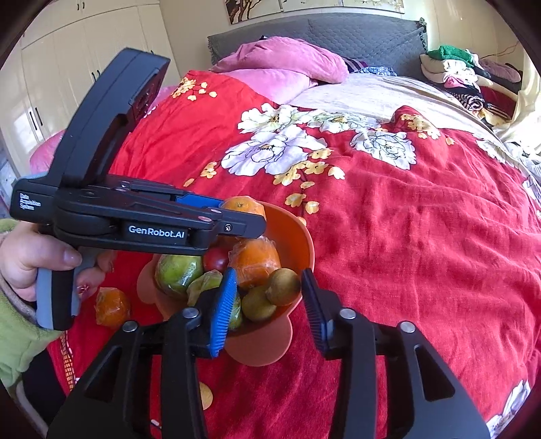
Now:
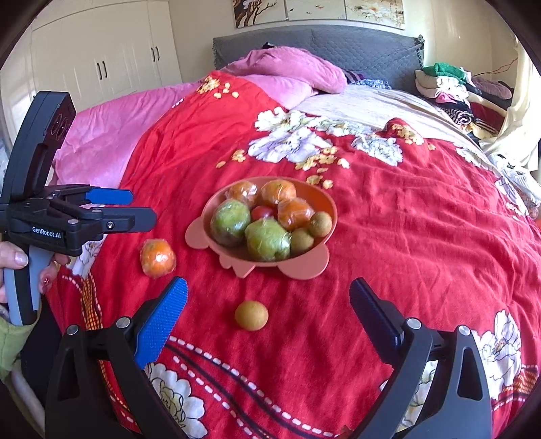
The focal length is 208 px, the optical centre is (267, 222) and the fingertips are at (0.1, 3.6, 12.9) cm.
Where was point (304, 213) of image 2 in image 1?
[262, 268]
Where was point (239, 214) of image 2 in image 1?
[183, 266]
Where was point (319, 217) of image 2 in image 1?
[281, 277]
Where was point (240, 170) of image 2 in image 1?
[208, 188]
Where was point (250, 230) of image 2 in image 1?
[192, 291]
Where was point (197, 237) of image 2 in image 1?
[145, 290]
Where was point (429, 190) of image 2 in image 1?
[454, 208]
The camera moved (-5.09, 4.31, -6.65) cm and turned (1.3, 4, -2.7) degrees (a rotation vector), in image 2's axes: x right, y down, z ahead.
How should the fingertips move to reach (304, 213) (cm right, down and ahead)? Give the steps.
Same point in image 1: (262, 268)
Lens distortion: small
With the camera's turn undone = (262, 268) rotated by (-1.3, -4, 2.7) degrees = (245, 273)
Disparity in y = 273 - 213 = 60 px
Pixels from centre = 273 - 222 = 51 px
Depth = (focal length * move down - pixels from centre * move ahead) / disparity = (208 * 4.31 - 51 * (-6.65)) / 60 = (896.48 - (-339.15)) / 60 = 1235.63 / 60 = 20.6 cm
Right of the camera = (x - centre x) * depth / focal length = (304 - 267) * 20.6 / 208 = 3.7 cm
Down from the camera = (y - centre y) * depth / focal length = (213 - 222) * 20.6 / 208 = -0.9 cm
From the fingertips = (right, down, depth) - fingertips = (3.7, -0.9, 20.6) - (0.1, 3.6, 12.9) = (3.6, -4.5, 7.7) cm
Is that point where the fingertips would close? no
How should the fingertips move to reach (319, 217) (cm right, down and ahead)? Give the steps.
Same point in image 1: (281, 277)
Lens distortion: small
With the camera's turn undone = (281, 277) rotated by (-1.3, -4, 2.7) degrees = (264, 282)
Disparity in y = 282 - 217 = 65 px
Pixels from centre = 282 - 222 = 60 px
Depth = (focal length * move down - pixels from centre * move ahead) / disparity = (208 * 4.31 - 60 * (-6.65)) / 65 = (896.48 - (-399)) / 65 = 1295.48 / 65 = 19.9 cm
Right of the camera = (x - centre x) * depth / focal length = (319 - 267) * 19.9 / 208 = 5.0 cm
Down from the camera = (y - centre y) * depth / focal length = (217 - 222) * 19.9 / 208 = -0.5 cm
From the fingertips = (right, down, depth) - fingertips = (5.0, -0.5, 19.9) - (0.1, 3.6, 12.9) = (4.9, -4.1, 7.0) cm
Is that point where the fingertips would close? no
